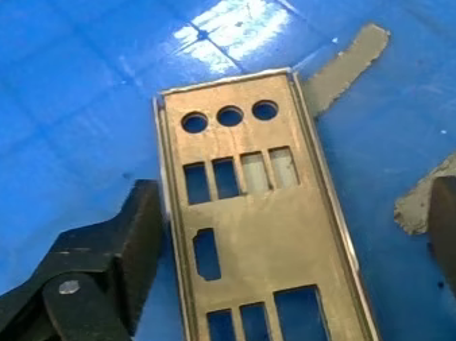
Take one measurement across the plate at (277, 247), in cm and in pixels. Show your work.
True span ≈ 4.7 cm
Edge pixels: (179, 278), (356, 260)
Span in the image = √((356 - 179)² + (278 - 260)²) = 178 px
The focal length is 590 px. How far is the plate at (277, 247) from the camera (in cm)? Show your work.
Distance from the camera = focal length × true span / span in the image = 590 × 4.7 / 178 = 15.6 cm
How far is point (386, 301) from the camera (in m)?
0.151
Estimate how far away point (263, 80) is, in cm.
18.6
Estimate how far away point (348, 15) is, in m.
0.200
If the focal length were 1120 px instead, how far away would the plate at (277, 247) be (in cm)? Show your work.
Distance from the camera = focal length × true span / span in the image = 1120 × 4.7 / 178 = 29.6 cm
